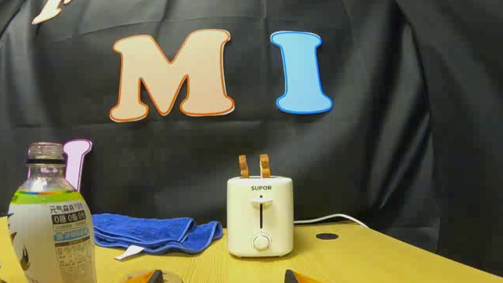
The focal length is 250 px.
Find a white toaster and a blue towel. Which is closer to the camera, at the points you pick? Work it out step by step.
White toaster: at (258, 197), depth ≈ 45.7 cm
Blue towel: at (122, 228), depth ≈ 56.1 cm
Depths: 45.7 < 56.1
Closer to the camera: white toaster
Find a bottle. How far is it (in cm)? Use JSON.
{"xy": [49, 220], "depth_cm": 12.6}
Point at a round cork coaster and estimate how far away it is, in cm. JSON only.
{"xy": [171, 281], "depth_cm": 35.9}
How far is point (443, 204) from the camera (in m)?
0.630
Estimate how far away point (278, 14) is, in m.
0.762
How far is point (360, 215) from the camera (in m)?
0.772
